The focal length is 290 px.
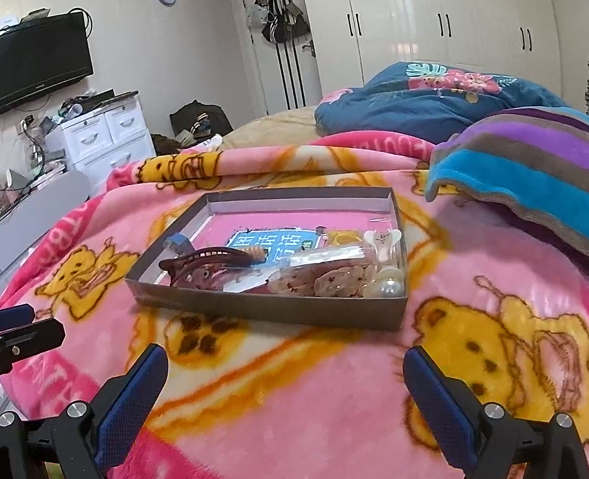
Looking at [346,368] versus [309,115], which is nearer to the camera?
[346,368]

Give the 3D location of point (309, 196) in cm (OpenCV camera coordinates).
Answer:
(2.3, -6.6, 44.6)

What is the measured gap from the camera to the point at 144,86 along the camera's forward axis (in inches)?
71.00

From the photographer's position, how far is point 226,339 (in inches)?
10.08

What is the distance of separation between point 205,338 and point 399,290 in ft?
0.606

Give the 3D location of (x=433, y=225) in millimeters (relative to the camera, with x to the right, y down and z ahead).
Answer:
(190, -22, 368)

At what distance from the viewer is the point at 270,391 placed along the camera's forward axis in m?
0.205

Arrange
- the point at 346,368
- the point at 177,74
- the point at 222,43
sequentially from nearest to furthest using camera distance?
the point at 346,368, the point at 177,74, the point at 222,43

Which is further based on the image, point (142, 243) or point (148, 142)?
point (148, 142)

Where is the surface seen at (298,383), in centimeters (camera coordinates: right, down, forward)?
(0.3, 11.2, 20.8)

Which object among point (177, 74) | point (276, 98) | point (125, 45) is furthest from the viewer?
point (276, 98)

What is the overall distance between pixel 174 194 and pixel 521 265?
0.629 metres

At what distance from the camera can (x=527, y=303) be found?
0.740 feet

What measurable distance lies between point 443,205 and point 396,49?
96.41 inches

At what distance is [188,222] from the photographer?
435 mm

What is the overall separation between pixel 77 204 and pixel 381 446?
1486 mm

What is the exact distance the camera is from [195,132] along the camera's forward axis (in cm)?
209.9

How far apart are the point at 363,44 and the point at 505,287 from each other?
104.80 inches

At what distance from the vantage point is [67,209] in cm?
105.2

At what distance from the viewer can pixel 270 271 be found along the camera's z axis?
325 mm

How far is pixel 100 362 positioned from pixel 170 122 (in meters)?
2.367

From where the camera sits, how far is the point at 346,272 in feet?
0.829

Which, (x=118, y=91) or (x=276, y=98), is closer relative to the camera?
(x=118, y=91)
